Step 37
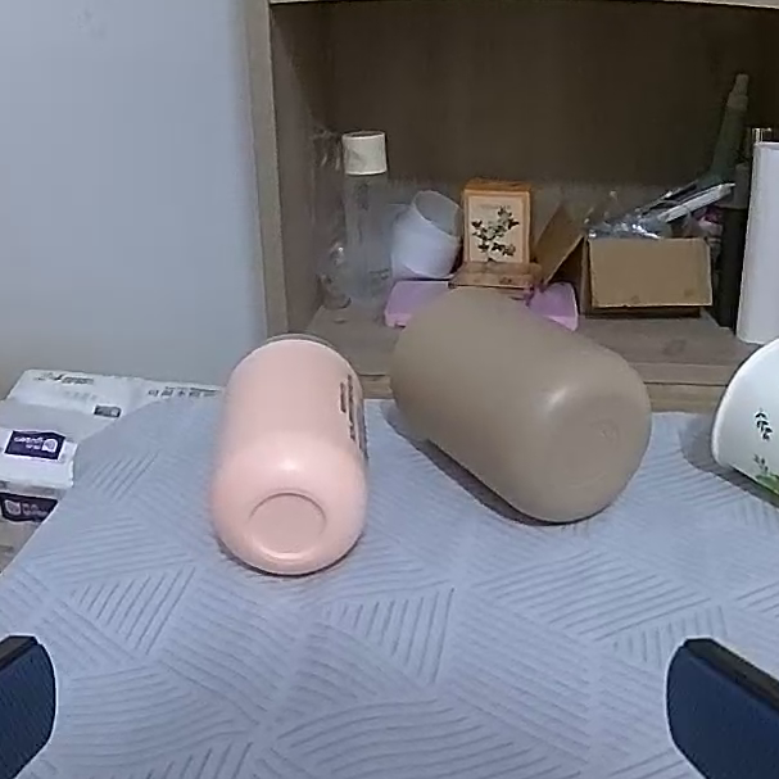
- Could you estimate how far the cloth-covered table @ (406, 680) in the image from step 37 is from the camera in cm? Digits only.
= 30
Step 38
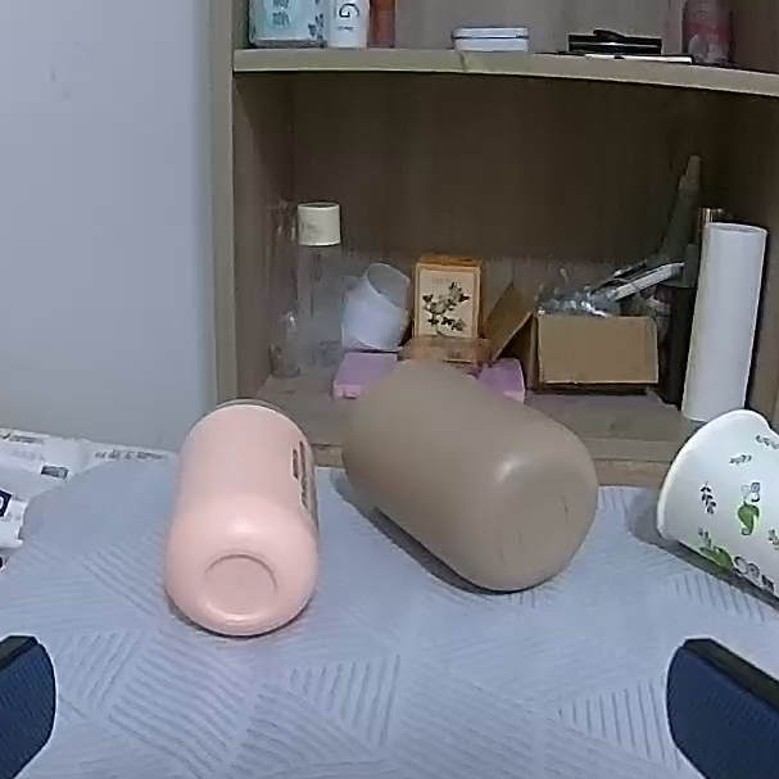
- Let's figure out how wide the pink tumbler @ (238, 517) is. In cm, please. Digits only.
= 6
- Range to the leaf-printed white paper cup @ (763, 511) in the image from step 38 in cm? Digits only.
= 38
